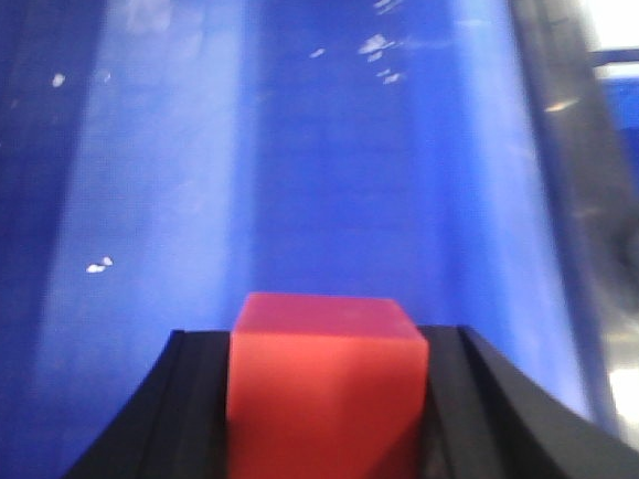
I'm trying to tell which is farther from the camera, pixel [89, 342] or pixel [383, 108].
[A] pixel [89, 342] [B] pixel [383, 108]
[B]

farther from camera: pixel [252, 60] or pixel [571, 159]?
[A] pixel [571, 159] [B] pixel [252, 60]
[B]

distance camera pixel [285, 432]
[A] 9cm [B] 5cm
[A]

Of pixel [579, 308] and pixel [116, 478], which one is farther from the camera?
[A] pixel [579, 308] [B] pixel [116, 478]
[A]

